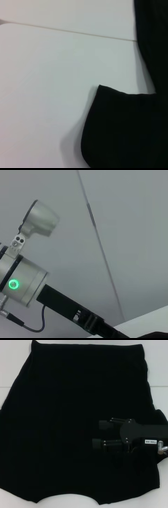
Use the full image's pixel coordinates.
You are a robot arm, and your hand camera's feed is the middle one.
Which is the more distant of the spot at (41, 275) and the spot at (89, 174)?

spot at (89, 174)

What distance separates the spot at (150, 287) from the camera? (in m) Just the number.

0.825

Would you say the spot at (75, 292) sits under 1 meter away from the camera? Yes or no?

yes

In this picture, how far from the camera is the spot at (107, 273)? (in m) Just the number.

0.804

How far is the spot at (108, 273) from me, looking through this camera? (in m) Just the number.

0.804

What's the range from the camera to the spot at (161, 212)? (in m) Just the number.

0.798

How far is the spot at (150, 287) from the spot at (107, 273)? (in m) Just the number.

0.096

